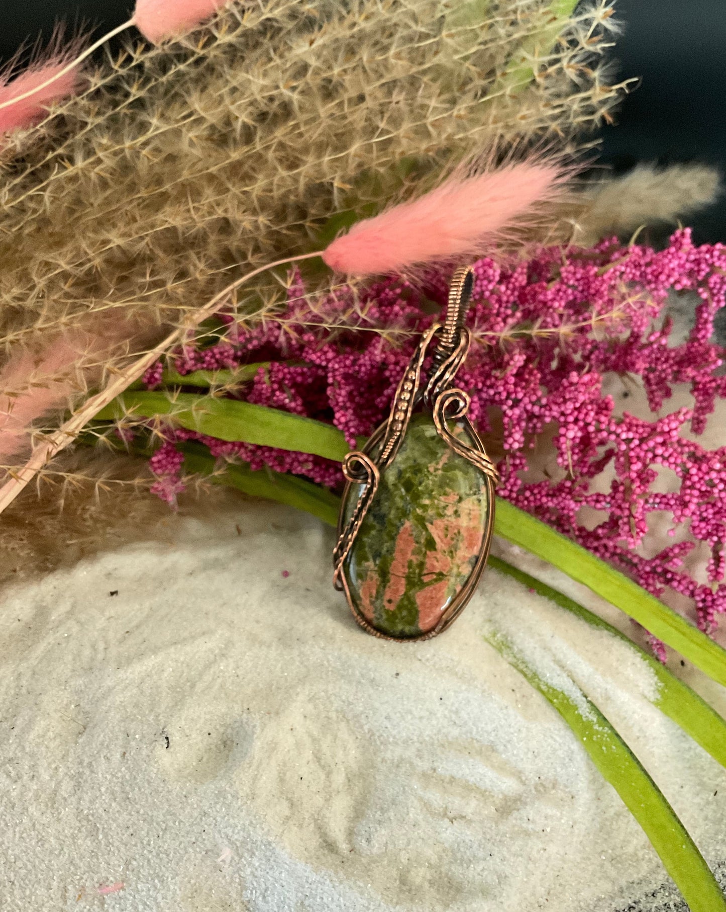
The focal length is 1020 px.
I'd like to know the width of the pendant. Roughly is fine. Tell me briefly.
1 in or so.

The wire frame around stone located at column 394, row 439: how long? Roughly is fine. Tell me briefly.
Around 2 in, longest side.

Determine the distance from the green leaf blade located at column 232, row 421 to the pink bunny tail grass located at column 444, row 222. Roughly is fine. Tell me briefly.
It comes to 2 in.

